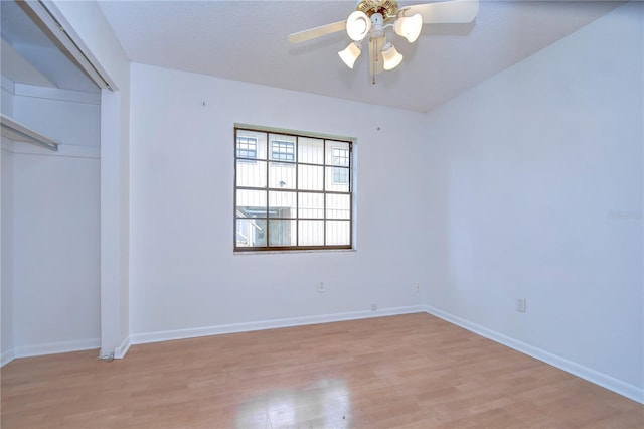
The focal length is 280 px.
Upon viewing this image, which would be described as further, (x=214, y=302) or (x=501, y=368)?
(x=214, y=302)

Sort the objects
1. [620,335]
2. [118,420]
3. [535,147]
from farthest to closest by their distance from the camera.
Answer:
[535,147]
[620,335]
[118,420]

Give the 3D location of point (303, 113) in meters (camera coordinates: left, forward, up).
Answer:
(0.23, 3.37, 1.22)

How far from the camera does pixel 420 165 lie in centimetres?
396

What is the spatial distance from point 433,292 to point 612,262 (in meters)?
1.95

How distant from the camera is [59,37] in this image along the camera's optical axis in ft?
5.65

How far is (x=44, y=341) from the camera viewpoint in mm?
2508

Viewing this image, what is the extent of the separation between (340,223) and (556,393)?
251 cm

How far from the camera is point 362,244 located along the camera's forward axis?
3.62m

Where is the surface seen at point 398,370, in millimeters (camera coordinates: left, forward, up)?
(-631, 2277, -1273)

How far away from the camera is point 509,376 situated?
2.21 m

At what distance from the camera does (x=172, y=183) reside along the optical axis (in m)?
2.87

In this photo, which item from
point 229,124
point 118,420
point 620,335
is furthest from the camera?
point 229,124

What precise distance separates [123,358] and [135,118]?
2.25 meters

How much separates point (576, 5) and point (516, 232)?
1.85 meters

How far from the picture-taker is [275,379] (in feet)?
7.00

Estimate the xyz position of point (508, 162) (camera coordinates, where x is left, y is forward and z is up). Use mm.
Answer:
(-1911, 2846, 530)

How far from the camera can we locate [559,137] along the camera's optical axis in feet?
7.91

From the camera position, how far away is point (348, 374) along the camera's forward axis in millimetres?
2209

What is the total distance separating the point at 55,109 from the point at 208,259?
1.96m

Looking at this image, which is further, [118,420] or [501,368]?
[501,368]

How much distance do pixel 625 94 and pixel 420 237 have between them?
239 centimetres
